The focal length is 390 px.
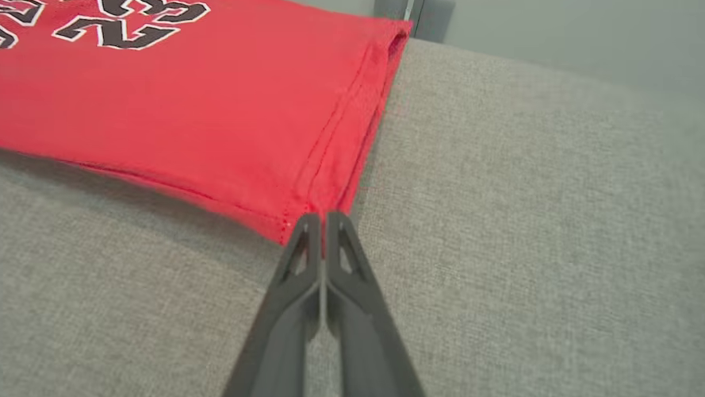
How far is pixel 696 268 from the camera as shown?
0.203 m

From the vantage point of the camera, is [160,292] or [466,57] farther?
[466,57]

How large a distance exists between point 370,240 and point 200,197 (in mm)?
79

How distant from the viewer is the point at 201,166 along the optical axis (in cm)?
17.1

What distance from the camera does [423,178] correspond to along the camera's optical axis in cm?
20.9

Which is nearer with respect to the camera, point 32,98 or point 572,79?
point 32,98

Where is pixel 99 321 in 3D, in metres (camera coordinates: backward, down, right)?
(-0.150, 0.051, -0.104)

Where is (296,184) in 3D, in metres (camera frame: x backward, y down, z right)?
(-0.170, -0.006, -0.025)

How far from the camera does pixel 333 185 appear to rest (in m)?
0.172

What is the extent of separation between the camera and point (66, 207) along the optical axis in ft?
0.567

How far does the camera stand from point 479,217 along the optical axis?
0.657ft

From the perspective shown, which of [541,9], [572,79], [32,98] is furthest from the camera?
[541,9]

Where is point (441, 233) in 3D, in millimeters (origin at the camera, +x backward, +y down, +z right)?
(-192, 16, 42)

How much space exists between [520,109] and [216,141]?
18.6cm

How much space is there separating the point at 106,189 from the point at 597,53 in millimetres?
608

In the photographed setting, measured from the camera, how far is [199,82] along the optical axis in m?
0.207

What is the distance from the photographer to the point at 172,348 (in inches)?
5.87

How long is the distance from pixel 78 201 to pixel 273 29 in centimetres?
15.5

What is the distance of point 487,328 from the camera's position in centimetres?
17.1

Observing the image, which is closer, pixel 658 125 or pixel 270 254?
pixel 270 254

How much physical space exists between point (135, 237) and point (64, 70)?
120 mm

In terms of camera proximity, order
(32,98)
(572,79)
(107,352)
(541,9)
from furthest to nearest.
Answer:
(541,9) > (572,79) > (32,98) > (107,352)

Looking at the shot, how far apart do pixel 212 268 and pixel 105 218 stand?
0.059m
